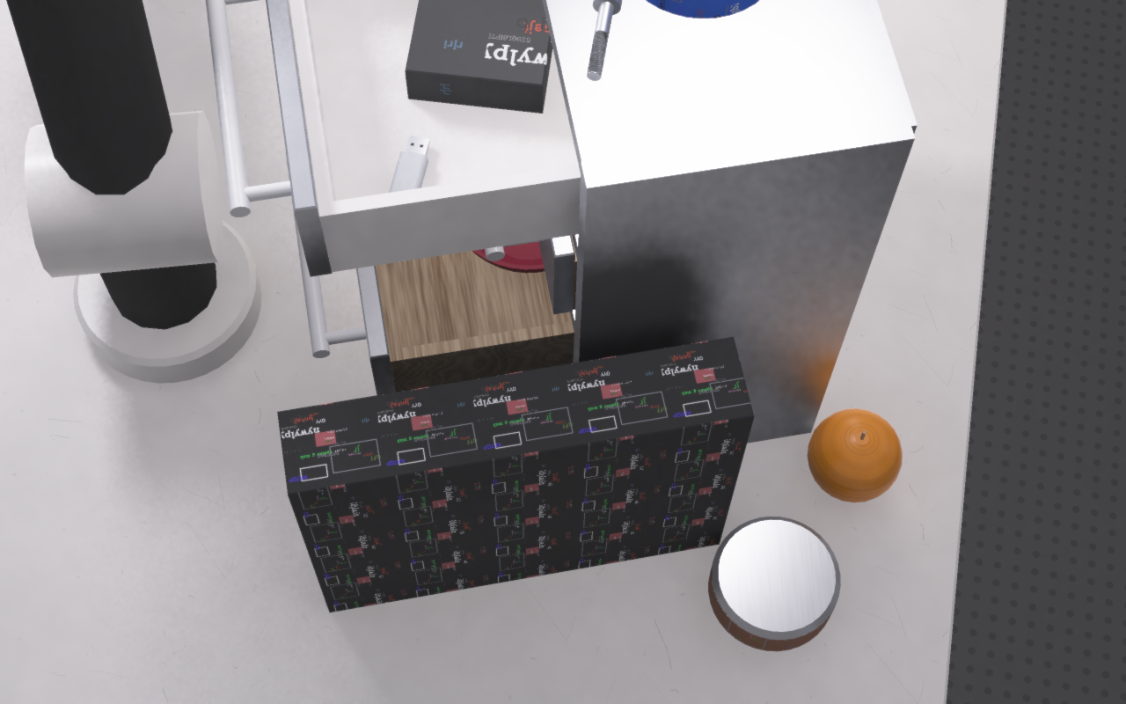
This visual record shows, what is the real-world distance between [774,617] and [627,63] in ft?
1.329

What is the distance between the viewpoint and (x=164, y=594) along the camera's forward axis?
3.817 feet

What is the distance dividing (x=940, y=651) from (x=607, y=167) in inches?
18.27

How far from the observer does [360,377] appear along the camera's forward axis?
1.236 m

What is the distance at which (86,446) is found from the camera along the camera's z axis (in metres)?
1.210

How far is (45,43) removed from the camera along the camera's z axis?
992 millimetres

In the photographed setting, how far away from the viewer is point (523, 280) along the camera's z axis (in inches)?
45.22

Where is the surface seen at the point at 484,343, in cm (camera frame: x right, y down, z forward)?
(-4.8, -0.5, 106.5)

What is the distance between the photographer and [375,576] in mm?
1112

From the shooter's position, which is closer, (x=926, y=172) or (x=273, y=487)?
(x=273, y=487)

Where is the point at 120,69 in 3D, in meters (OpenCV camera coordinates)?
(-0.258, -0.165, 1.014)

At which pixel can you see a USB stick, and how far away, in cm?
[411,165], 96.4 cm

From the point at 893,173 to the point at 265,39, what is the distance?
627 millimetres

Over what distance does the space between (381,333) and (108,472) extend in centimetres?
27.0

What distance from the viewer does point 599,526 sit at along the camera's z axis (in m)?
1.107

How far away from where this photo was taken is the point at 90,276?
48.40 inches

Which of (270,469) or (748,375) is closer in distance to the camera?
(748,375)

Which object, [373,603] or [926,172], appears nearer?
[373,603]

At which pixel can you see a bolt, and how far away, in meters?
[601,36], 0.896 meters
